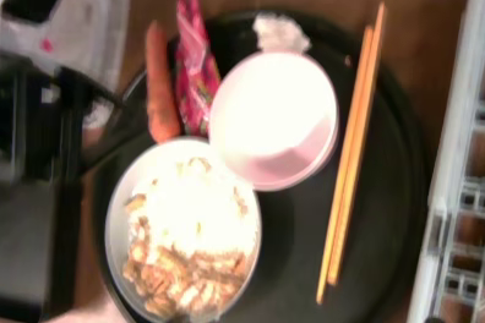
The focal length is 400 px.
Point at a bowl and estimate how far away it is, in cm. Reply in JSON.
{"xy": [274, 113], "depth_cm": 39.5}
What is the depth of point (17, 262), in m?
0.50
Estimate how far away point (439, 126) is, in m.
0.34
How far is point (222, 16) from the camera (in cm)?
40.7
